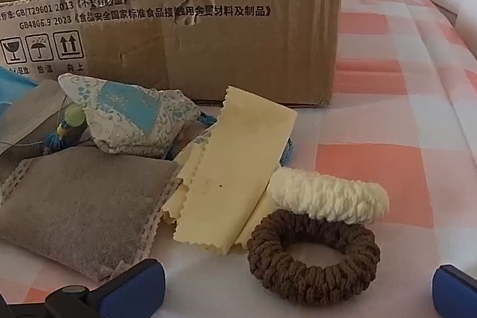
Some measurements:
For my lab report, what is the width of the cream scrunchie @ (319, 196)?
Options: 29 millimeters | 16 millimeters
16 millimeters
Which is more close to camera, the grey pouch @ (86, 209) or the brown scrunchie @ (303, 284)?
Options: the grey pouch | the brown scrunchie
the brown scrunchie
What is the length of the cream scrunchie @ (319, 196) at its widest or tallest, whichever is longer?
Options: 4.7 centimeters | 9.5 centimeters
4.7 centimeters
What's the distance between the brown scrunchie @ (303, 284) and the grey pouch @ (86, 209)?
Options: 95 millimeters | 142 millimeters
95 millimeters
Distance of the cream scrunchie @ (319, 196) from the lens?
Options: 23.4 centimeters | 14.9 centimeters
14.9 centimeters
